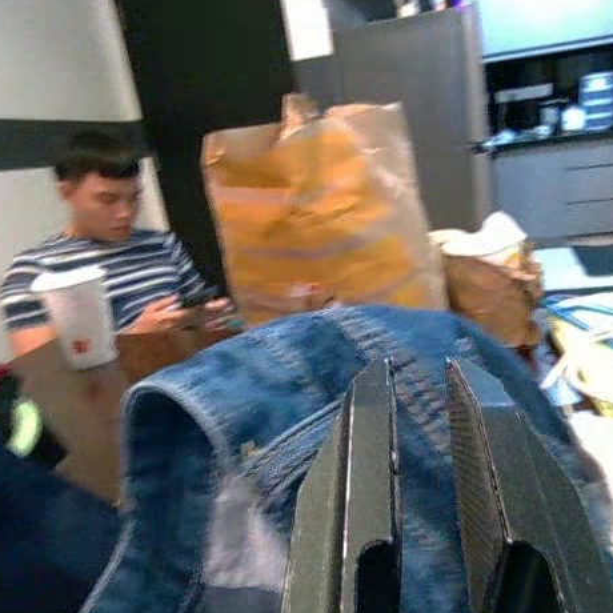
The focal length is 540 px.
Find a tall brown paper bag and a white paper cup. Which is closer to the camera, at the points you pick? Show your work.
Tall brown paper bag: pixel (312, 215), depth ≈ 38.1 cm
White paper cup: pixel (80, 317), depth ≈ 67.2 cm
Depths: 38.1 < 67.2
Answer: tall brown paper bag
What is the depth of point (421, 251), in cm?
44.8
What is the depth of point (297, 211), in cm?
38.0
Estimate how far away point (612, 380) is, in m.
0.395
